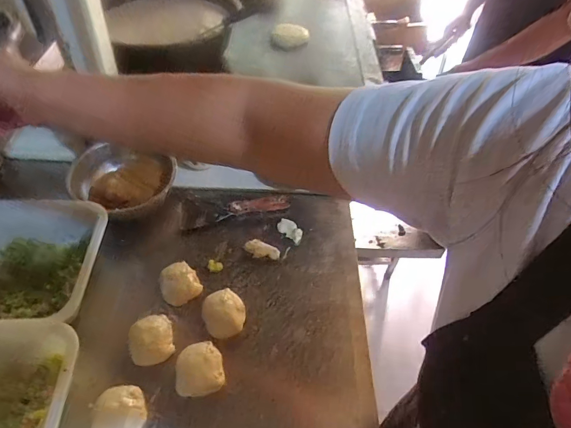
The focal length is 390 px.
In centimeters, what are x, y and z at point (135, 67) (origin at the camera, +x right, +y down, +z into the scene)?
(-35.2, -34.2, 91.5)

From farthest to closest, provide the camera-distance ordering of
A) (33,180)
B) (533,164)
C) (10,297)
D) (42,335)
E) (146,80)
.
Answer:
1. (33,180)
2. (10,297)
3. (42,335)
4. (146,80)
5. (533,164)

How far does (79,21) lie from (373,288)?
4.607 feet

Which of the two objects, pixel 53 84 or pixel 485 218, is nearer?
pixel 485 218

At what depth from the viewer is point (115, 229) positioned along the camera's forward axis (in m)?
0.781

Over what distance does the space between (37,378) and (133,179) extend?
0.416 metres

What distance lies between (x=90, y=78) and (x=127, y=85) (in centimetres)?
4.1

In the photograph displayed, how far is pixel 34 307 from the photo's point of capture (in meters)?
0.606

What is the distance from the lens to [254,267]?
28.39 inches

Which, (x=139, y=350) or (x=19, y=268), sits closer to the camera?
(x=139, y=350)

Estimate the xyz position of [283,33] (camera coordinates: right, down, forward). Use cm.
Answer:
(-0.8, -62.9, 138.0)

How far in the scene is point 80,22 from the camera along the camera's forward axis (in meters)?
0.785

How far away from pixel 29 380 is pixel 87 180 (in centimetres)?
40.0

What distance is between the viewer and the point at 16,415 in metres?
0.509

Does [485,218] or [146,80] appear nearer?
[485,218]

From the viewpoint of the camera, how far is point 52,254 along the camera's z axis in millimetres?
743

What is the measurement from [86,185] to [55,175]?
0.234 m

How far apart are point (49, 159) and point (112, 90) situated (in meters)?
0.642

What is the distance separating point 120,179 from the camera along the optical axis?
32.14 inches

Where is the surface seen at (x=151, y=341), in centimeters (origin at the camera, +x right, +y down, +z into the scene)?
(-21.1, 20.2, 60.8)

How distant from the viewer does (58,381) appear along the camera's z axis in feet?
1.684

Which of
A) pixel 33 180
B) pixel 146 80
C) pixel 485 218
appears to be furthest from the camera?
pixel 33 180

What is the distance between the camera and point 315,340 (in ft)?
2.109
